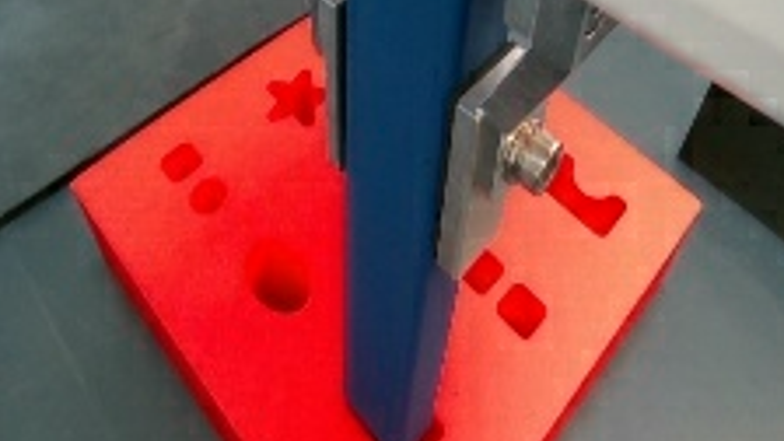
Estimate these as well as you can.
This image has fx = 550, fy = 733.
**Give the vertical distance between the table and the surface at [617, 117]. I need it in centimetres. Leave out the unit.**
0.0

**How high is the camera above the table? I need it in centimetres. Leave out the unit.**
24.7

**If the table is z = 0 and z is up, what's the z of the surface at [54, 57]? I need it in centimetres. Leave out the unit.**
4.3

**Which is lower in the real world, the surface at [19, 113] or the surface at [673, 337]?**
surface at [673, 337]

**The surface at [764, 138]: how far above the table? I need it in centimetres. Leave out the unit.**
3.7

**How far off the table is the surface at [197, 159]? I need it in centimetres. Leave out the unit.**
4.3

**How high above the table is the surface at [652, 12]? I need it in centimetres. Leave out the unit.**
21.0

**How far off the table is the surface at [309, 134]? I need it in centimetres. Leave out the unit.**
4.9

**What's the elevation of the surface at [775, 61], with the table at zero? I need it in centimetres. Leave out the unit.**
21.2

